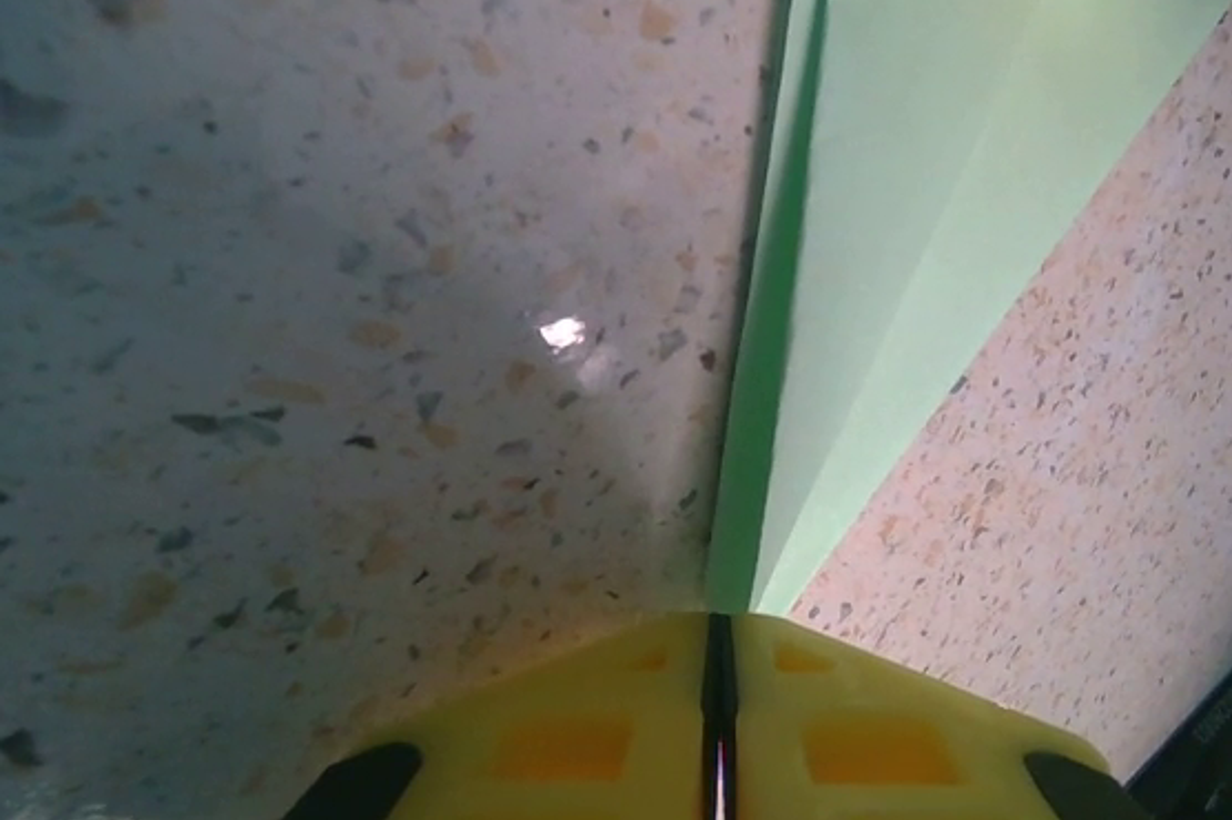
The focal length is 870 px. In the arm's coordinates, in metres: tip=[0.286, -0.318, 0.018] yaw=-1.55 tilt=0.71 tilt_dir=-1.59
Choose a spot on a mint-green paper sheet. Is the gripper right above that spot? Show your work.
Mint-green paper sheet: at (998, 21)
Going straight down, the gripper lands at: (676, 610)
Error right in the image ≈ 0.043 m
Error up in the image ≈ 0.060 m
Image right, in the arm's axes = (cos(yaw), sin(yaw)) = (cos(-1.55), sin(-1.55)) = (0.021, -1.000)
Image up, in the arm's axes = (-sin(yaw), cos(yaw)) = (1.000, 0.021)
Move = error right × image right + error up × image up = 0.043 × (0.021, -1.000) + 0.060 × (1.000, 0.021) = (0.061, -0.042) m
Target = tip + move = (0.286, -0.318) + (0.061, -0.042) = (0.347, -0.360) m
Length of the move = √(0.061² + (-0.042)²) = 0.074 m
Lined up (within 0.02 m)? 0.074 ≥ 0.02, so no
